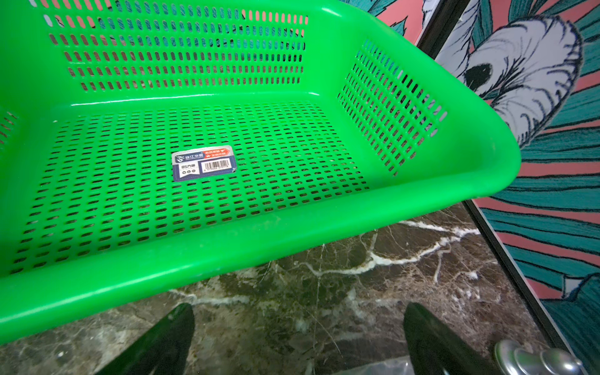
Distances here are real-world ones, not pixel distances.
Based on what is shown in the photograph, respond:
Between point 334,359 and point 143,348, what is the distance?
0.383 ft

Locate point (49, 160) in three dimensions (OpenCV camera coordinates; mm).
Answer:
(-215, -26, 182)

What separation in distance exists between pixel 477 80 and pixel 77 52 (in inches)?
19.92

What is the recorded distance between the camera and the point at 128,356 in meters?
0.064

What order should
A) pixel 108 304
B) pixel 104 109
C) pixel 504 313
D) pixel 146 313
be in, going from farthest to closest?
1. pixel 104 109
2. pixel 504 313
3. pixel 146 313
4. pixel 108 304

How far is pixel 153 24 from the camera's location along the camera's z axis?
0.196 metres

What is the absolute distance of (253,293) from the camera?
153mm

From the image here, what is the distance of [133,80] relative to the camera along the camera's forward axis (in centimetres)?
22.1

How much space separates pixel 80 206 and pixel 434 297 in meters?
0.292

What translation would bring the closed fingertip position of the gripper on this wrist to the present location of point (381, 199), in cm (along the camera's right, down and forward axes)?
(4.3, -4.8, 1.4)

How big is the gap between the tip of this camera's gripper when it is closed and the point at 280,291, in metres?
0.066

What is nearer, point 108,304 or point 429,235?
point 108,304

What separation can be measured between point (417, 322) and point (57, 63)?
33.1 cm

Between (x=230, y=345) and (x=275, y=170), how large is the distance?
0.459 ft

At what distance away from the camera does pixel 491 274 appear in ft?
0.646

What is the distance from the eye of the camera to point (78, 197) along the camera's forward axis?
168 mm

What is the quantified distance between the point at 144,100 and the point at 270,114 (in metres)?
0.141

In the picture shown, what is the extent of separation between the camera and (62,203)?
0.533ft

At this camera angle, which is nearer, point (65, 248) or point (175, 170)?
point (65, 248)

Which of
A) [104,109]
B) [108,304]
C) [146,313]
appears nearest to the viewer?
[108,304]

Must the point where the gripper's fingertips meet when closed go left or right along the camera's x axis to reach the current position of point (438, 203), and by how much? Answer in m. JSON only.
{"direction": "right", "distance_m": 0.078}

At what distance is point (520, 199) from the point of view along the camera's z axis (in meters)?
0.266

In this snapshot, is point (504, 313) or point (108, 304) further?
point (504, 313)

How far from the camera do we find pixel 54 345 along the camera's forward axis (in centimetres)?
12.1

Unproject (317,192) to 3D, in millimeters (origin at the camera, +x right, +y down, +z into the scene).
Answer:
(21, -1, 209)

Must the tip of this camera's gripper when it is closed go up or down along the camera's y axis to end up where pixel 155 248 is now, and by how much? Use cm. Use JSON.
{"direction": "up", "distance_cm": 3.1}

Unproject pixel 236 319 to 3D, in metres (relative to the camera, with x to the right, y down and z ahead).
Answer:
(-0.041, 0.080, 0.143)
